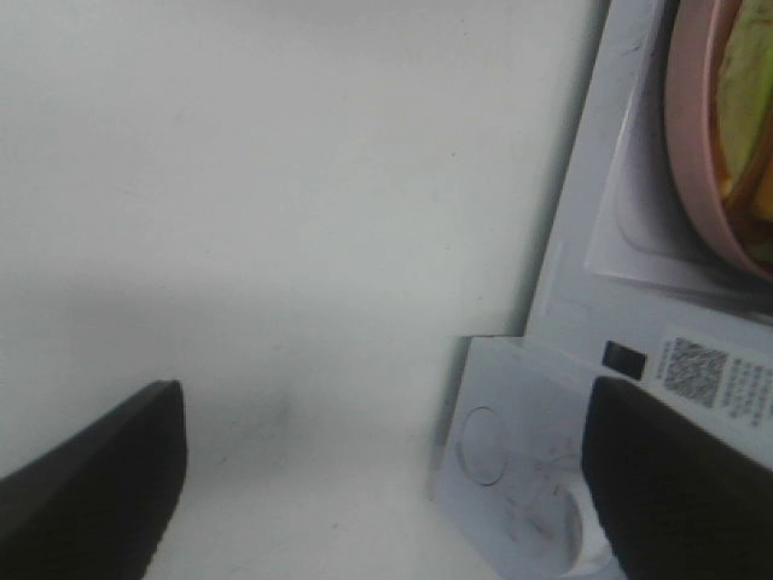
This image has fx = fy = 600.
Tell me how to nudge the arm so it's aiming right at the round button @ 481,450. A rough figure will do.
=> 5 cm right, then 12 cm down
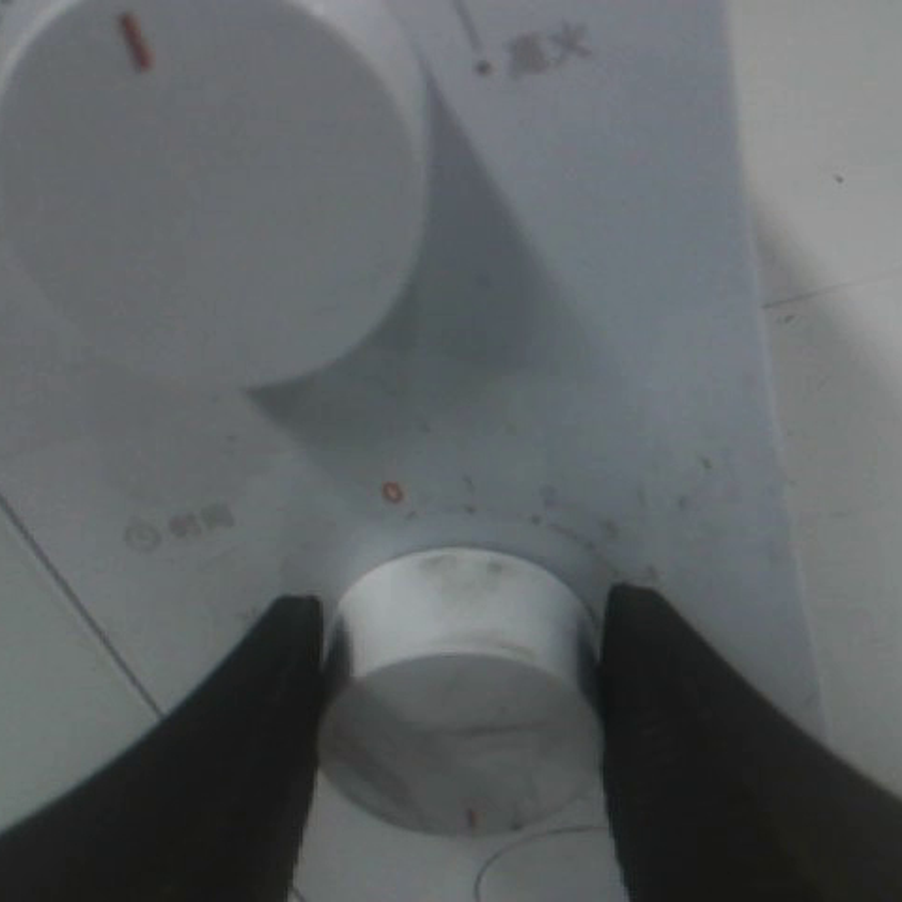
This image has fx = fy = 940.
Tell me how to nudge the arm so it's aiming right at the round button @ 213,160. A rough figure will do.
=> 2 cm left, then 6 cm up
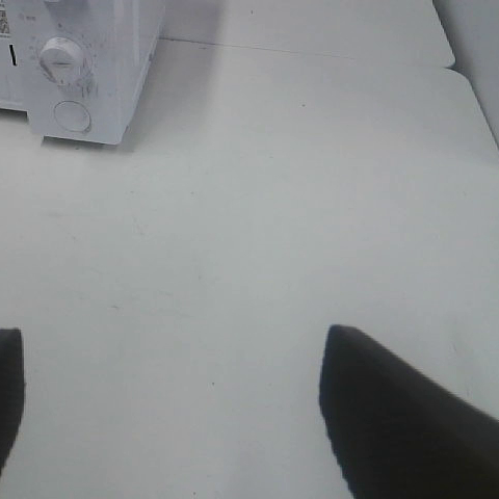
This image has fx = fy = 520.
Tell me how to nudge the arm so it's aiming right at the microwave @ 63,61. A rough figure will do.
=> 8 cm left, then 5 cm up
